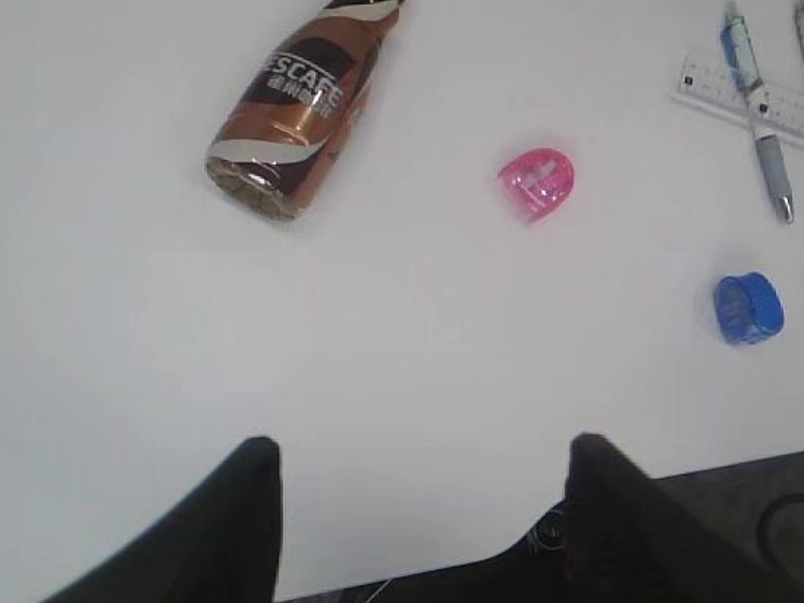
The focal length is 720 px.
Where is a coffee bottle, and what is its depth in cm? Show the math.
Pixel: (302, 99)
Edge pixels: (272, 54), (361, 108)
Size in the image = √((361 − 272)² + (108 − 54)²) = 104 px
Real size ≈ 5.3 cm
Depth = focal length × real size ÷ size in the image = 720 × 5.3 ÷ 104 = 36.7 cm
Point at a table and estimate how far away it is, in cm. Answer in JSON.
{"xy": [118, 349], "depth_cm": 38.1}
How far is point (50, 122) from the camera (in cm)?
40.0
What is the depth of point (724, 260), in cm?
43.7
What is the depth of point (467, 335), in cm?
40.7
